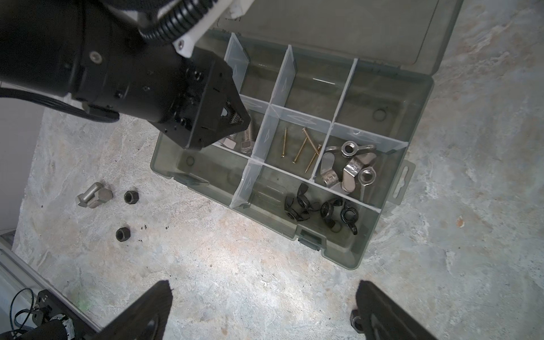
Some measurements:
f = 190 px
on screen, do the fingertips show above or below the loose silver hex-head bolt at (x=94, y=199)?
Below.

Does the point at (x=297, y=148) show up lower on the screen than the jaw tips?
No.

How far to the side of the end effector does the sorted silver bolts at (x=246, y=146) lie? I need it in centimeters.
Left: 2.0 centimetres.

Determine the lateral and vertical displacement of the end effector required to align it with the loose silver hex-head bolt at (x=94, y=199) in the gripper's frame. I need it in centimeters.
Left: 31.6 centimetres / down: 10.0 centimetres.

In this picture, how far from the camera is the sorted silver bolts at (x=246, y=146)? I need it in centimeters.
28.3 centimetres.

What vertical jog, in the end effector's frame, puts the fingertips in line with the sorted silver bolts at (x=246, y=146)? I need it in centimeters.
Up: 0.6 centimetres.

